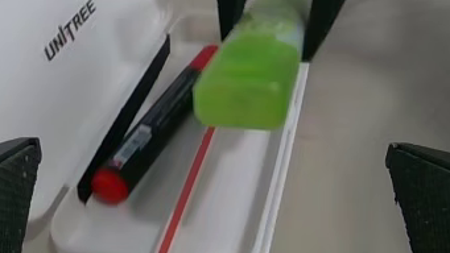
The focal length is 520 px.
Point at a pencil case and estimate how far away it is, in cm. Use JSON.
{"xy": [260, 218], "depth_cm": 20.2}
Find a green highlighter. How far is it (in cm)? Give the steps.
Location: (254, 65)
Edges: (219, 47), (298, 68)
Size in pixels = √((298 - 219)² + (68 - 47)²) = 82 px
Actual size ≈ 2.8 cm
Depth = focal length · actual size / size in pixels = 520 · 2.8 / 82 = 17.8 cm
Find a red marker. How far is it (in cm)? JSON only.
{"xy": [151, 128], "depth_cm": 24.4}
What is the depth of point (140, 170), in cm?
23.3
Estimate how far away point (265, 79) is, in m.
0.16
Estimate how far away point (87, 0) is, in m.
0.27
